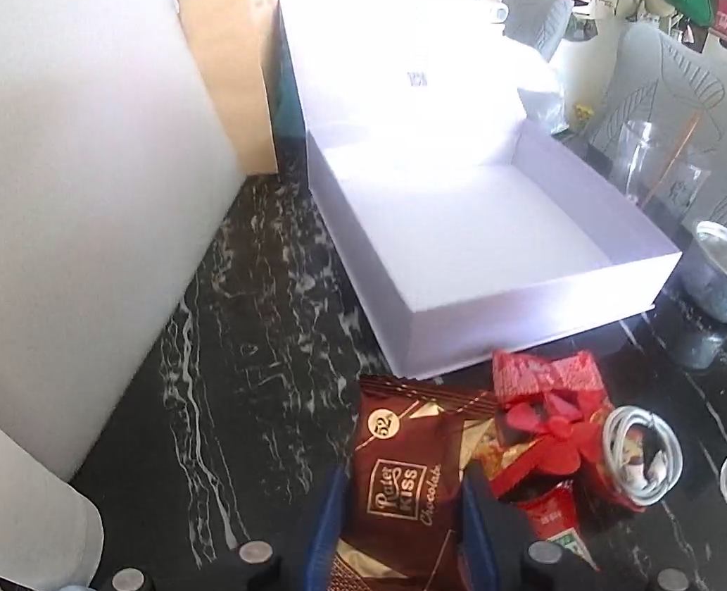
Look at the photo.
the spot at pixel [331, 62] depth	362 mm
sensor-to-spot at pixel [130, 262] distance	242 mm
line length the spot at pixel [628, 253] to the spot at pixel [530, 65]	260 mm
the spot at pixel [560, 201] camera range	377 mm
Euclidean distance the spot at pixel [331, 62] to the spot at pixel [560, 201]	251 mm
